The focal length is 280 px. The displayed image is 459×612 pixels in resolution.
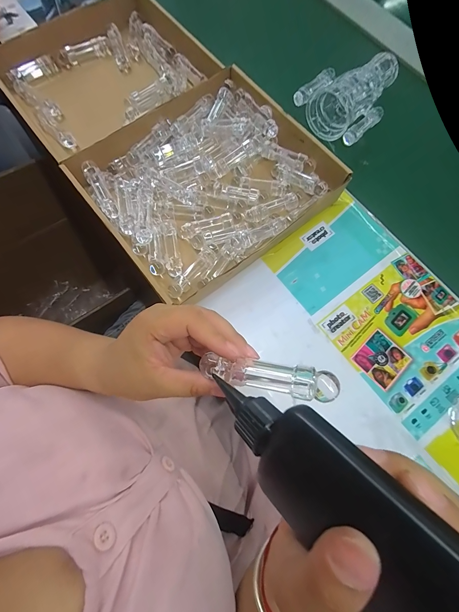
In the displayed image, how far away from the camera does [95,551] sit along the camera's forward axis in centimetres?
17.8

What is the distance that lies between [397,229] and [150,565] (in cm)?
56.4

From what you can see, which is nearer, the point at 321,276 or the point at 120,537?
the point at 120,537

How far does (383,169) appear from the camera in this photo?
471 millimetres

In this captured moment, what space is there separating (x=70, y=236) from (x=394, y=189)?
873 millimetres

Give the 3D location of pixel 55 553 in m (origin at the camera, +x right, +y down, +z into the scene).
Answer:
(-0.104, 0.148, 0.166)

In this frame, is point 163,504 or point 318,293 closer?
point 163,504

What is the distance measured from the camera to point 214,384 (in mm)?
205

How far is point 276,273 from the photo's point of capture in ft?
1.338

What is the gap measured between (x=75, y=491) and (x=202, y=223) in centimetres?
34.0

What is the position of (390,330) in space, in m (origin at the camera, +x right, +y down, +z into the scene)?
(0.225, 0.035, 0.388)

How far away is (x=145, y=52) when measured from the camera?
19.94 inches

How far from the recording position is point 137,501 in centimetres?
21.3

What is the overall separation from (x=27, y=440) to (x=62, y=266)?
0.905 meters

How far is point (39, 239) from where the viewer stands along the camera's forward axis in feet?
2.690

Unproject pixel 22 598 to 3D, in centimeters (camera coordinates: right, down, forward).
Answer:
(-11.2, 15.8, 15.0)

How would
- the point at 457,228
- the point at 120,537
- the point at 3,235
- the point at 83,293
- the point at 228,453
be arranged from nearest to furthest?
the point at 120,537 < the point at 228,453 < the point at 457,228 < the point at 3,235 < the point at 83,293

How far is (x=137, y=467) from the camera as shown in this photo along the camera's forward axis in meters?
0.233

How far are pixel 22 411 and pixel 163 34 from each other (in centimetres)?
68.0

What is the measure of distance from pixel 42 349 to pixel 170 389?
6.28 inches

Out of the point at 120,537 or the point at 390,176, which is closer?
the point at 120,537

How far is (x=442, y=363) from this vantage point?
376mm

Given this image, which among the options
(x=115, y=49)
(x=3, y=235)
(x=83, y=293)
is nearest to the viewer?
(x=115, y=49)
